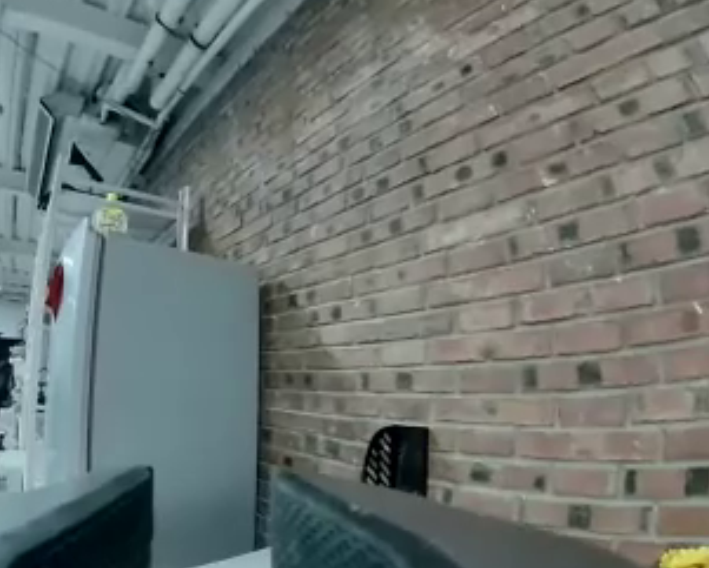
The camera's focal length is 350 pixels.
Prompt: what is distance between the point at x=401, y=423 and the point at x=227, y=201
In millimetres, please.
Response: 1063 millimeters.

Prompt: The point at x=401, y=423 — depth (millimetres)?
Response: 786 millimeters.

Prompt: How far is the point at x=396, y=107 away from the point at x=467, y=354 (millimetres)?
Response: 616 millimeters.

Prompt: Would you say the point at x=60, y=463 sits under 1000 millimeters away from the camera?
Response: Yes.

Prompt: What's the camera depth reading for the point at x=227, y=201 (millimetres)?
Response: 1369 millimeters.

